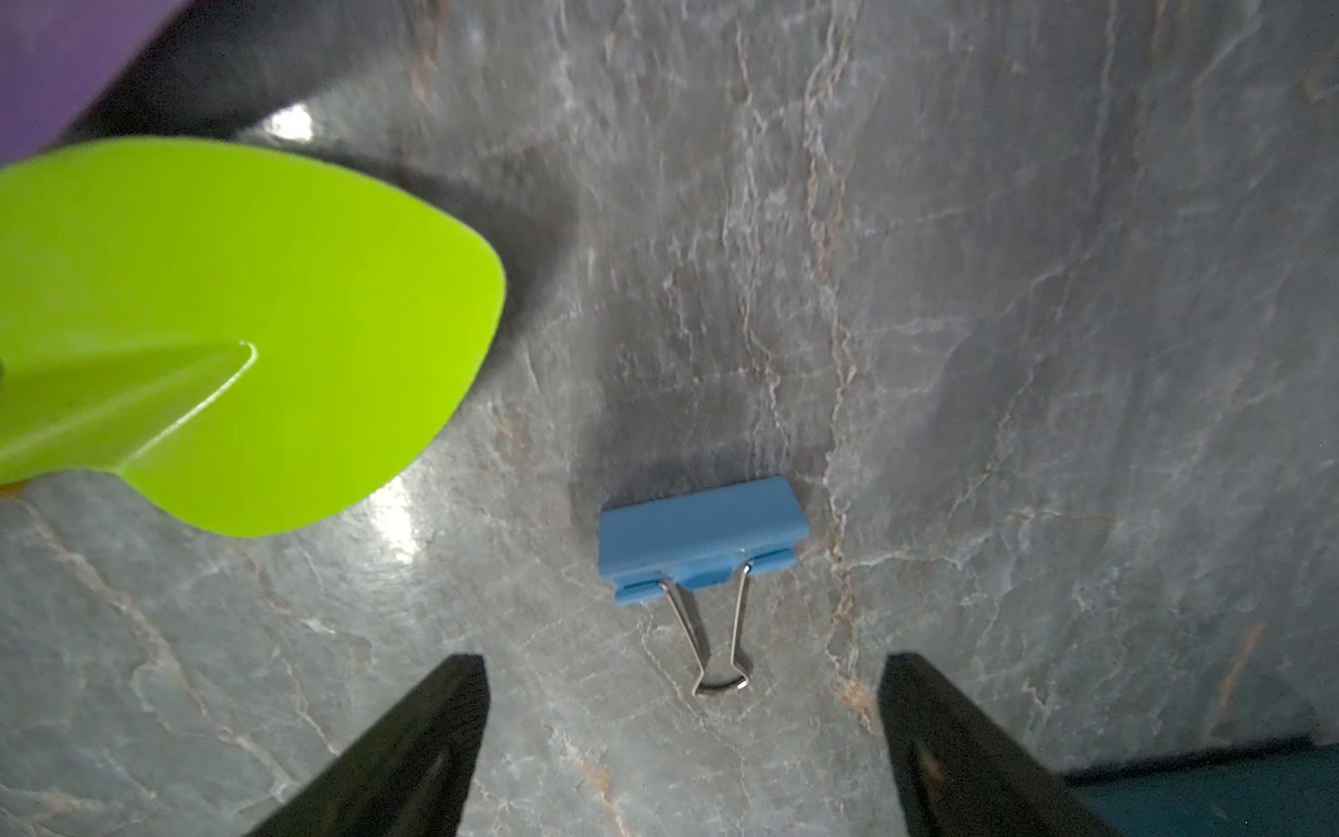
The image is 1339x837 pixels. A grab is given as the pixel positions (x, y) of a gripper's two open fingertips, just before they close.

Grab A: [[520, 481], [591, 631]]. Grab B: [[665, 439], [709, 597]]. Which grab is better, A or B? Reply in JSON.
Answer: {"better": "B", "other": "misses"}

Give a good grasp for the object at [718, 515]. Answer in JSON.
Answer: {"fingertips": [[688, 461], [705, 577]]}

